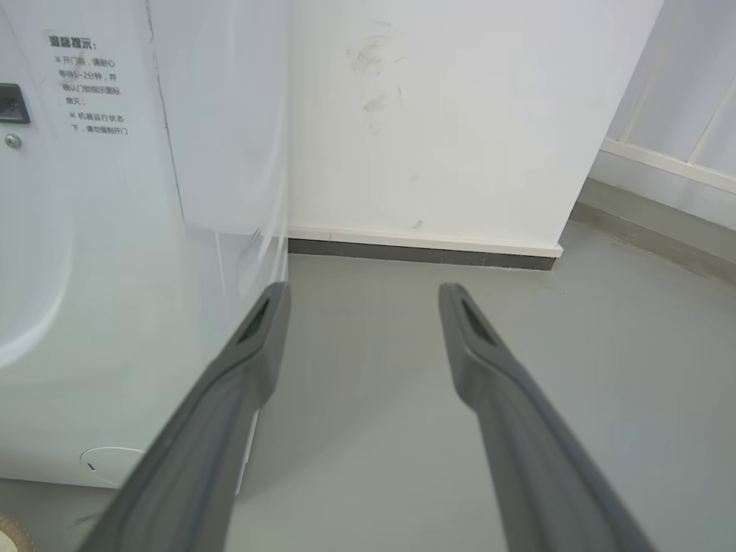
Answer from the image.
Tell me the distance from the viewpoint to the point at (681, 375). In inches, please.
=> Approximately 30 inches
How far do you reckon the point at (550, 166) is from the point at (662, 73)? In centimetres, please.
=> Approximately 69 centimetres
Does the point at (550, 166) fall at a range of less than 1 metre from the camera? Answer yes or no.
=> Yes
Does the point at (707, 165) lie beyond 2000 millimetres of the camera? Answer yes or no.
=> No
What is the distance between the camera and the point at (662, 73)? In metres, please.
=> Approximately 1.15 metres
